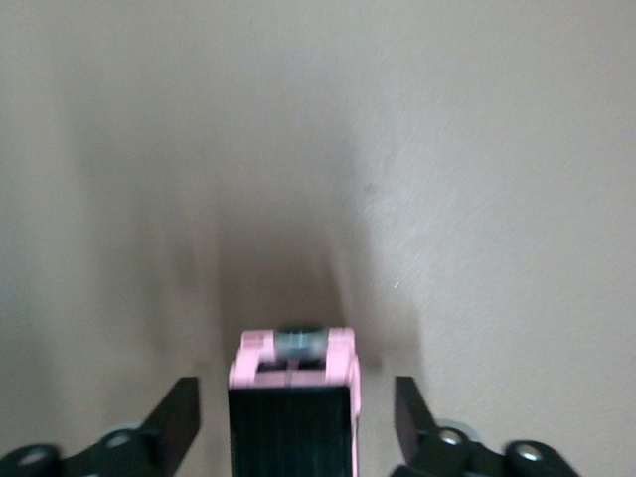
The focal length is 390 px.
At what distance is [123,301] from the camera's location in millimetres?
181

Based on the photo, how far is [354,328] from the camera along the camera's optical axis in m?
0.179

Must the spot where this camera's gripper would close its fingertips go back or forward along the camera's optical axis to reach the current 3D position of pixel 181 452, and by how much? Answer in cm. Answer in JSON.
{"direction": "back", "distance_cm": 3.0}

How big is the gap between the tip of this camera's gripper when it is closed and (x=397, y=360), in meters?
0.049

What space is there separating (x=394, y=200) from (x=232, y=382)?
10.2 cm

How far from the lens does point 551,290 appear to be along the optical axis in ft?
0.575

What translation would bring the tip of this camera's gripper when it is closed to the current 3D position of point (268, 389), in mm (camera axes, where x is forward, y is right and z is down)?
(-32, -8, -12)

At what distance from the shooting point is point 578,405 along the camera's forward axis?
0.583ft

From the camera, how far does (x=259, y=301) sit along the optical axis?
0.179 metres

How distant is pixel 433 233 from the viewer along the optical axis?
0.576ft

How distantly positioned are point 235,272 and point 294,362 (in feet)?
0.181

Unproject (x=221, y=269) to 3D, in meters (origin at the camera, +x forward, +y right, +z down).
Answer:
(0.179, -0.046, 0.013)

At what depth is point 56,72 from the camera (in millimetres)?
176

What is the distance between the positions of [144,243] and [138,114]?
60 millimetres

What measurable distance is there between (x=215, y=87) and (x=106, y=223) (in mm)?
81

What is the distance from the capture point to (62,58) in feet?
0.577

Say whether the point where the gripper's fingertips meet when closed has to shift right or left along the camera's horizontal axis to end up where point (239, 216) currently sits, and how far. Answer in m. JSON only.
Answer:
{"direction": "left", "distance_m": 0.027}

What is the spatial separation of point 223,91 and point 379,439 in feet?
0.583

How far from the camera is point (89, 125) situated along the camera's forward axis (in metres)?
0.177

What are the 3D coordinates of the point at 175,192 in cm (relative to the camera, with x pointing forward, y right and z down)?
(17.8, -6.7, -2.3)

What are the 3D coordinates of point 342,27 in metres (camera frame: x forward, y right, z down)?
(0.172, 0.010, -0.097)

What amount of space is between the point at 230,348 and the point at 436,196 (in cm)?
11.9
